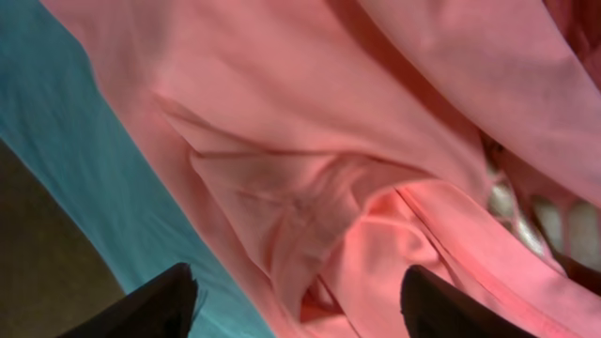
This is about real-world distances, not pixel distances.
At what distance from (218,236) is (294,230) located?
0.119 ft

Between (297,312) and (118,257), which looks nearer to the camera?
(297,312)

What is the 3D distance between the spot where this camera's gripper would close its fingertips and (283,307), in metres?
0.03

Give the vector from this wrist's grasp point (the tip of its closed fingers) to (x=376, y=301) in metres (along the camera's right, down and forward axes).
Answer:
(0.031, 0.017, 0.024)

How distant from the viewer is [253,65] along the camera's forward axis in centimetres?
12.8

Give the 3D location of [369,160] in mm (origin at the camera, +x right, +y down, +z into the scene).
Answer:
(28, -3, 121)

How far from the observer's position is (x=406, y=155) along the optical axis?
0.12 m

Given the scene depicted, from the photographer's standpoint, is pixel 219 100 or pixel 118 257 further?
pixel 118 257

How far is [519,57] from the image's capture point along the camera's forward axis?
0.10 m

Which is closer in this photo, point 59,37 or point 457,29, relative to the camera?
point 457,29

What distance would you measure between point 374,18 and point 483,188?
0.252ft

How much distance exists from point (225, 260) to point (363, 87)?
0.09m

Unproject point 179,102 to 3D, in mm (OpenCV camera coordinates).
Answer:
(-52, -29, 134)

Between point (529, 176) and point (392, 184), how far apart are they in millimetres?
55

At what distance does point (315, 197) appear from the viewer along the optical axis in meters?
0.12

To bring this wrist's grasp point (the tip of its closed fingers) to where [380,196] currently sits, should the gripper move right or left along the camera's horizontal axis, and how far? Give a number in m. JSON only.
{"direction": "right", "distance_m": 0.032}

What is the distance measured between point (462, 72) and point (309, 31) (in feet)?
0.20

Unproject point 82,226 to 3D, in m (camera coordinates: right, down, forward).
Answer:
(-0.117, 0.032, 0.163)

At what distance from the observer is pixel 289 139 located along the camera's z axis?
12.6cm

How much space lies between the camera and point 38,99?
16.4 centimetres

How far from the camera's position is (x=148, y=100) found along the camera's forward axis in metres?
0.14

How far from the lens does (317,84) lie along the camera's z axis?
4.85 inches

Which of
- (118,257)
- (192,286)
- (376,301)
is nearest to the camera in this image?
(192,286)

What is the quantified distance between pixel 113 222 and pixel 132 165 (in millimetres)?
33

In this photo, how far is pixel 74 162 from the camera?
6.39 inches

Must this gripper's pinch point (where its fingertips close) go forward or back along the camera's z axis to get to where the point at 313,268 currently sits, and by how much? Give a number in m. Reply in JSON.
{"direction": "forward", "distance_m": 0.022}

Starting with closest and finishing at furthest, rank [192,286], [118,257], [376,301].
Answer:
[192,286] → [376,301] → [118,257]
